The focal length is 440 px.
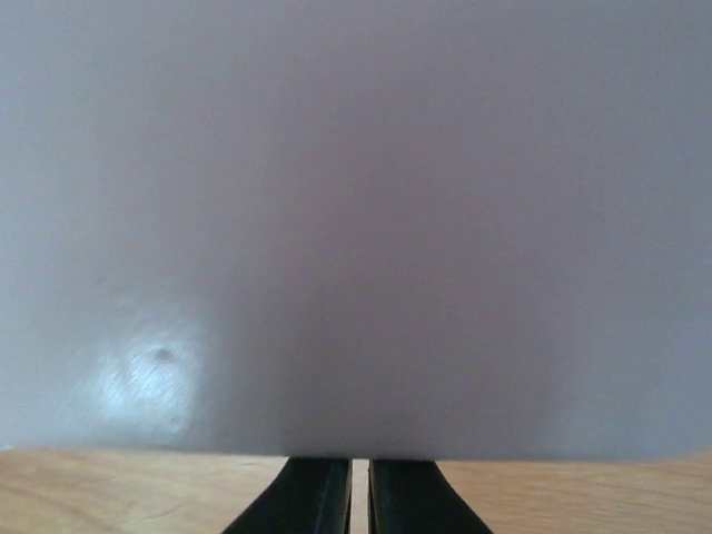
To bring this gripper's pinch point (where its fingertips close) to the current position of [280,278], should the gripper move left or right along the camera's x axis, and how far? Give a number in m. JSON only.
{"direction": "left", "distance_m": 0.017}

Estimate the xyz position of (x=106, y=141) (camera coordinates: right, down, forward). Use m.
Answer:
(-0.050, -0.025, 0.086)

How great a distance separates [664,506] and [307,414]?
3.38 inches

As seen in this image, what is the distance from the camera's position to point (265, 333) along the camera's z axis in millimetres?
92

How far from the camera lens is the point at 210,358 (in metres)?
0.10

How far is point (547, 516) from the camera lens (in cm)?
10.3

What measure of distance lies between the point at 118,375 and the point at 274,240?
4.7 cm

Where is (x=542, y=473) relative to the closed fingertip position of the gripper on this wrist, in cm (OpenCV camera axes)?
(4.1, 1.5, 0.3)

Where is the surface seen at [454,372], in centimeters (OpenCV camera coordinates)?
(2.0, 2.2, 8.8)

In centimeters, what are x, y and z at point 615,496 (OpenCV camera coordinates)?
(6.0, 5.4, 10.0)

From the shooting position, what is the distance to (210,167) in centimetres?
8.7

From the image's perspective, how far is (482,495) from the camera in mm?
102

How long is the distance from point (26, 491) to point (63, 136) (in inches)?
3.54

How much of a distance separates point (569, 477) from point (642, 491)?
0.057 ft

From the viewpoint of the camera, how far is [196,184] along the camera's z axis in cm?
8.8

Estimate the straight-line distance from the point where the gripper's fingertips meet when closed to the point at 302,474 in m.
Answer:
0.04

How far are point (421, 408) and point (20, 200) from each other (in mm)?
92

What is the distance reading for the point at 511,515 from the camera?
103 mm

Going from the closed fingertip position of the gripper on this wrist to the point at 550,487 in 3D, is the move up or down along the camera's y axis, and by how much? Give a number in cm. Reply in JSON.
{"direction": "down", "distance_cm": 1.9}

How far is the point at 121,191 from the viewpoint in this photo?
0.09 metres

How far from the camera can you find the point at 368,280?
8.8cm
